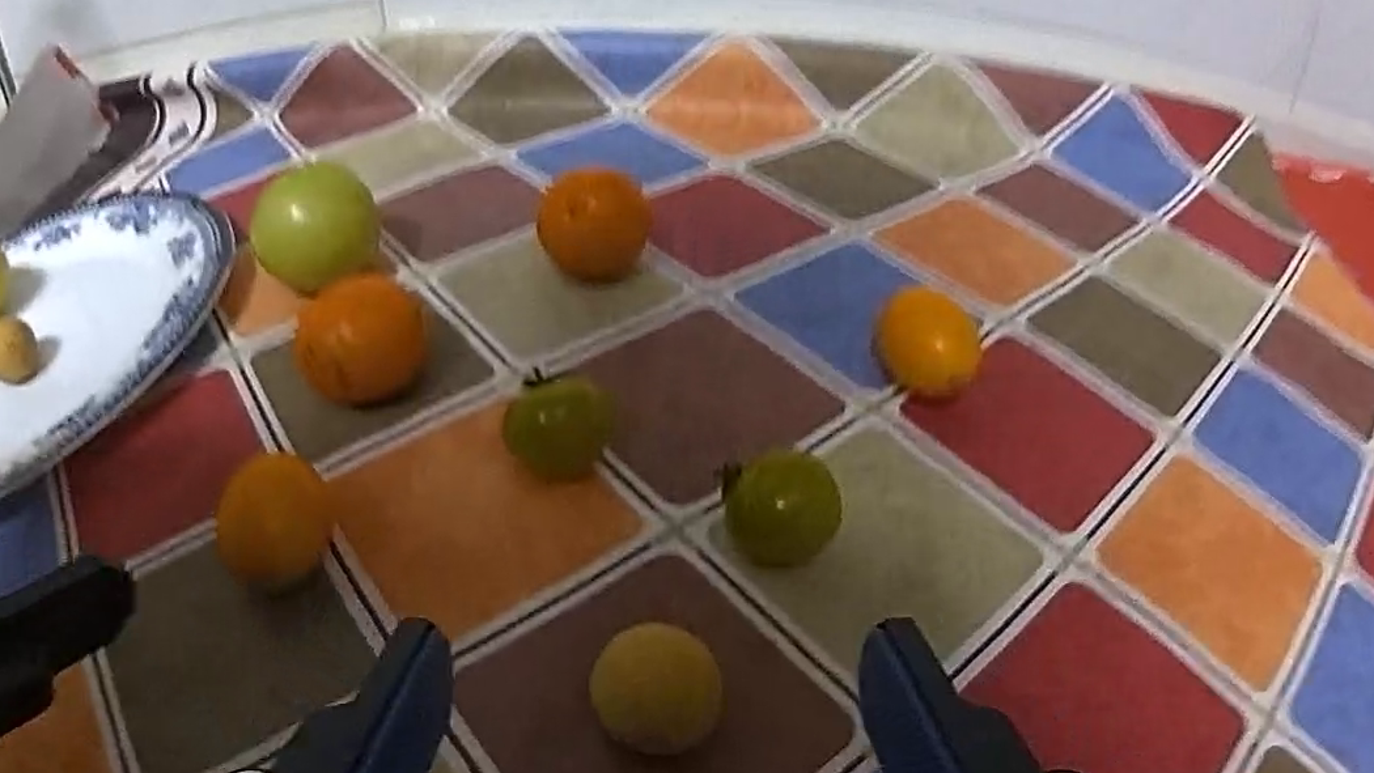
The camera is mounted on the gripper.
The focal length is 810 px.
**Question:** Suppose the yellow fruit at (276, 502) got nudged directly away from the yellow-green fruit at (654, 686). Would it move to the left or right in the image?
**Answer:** left

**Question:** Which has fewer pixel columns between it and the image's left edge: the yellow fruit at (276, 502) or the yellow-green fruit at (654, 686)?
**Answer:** the yellow fruit

